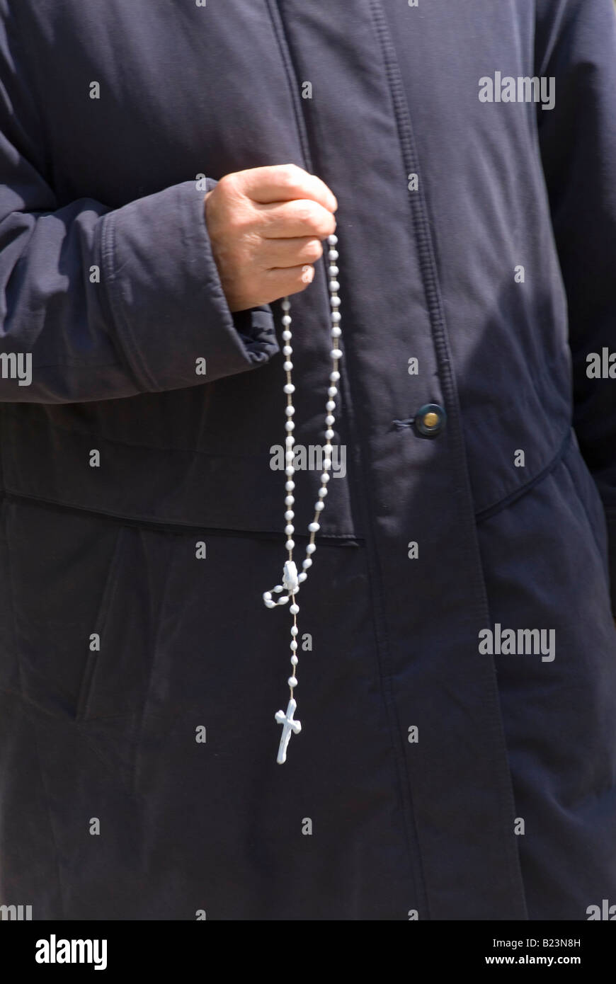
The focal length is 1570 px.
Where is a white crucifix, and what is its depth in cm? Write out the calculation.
Location: (287, 728)
Edge pixels: (280, 764), (292, 698)
Size in the image = sqrt((292 - 280)**2 + (764 - 698)**2) = 67 px
Physical size ~ 4.3 cm
Distance from the camera = focal length * physical size / size in the image = 1570 * 4.3 / 67 = 100.8 cm
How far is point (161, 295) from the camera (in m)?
0.958
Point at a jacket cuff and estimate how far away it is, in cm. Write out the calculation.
Location: (175, 295)
Edge pixels: (132, 203), (214, 378)
Size in the image = sqrt((214 - 132)**2 + (378 - 203)**2) = 193 px
Physical size ~ 11.8 cm
Distance from the camera = focal length * physical size / size in the image = 1570 * 11.8 / 193 = 96.0 cm
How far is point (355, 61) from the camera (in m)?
1.005
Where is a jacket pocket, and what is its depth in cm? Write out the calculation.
Location: (80, 610)
Edge pixels: (60, 510), (100, 716)
Size in the image = sqrt((100 - 60)**2 + (716 - 510)**2) = 210 px
Physical size ~ 14.0 cm
Distance from the camera = focal length * physical size / size in the image = 1570 * 14.0 / 210 = 104.7 cm
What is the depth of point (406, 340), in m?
1.021
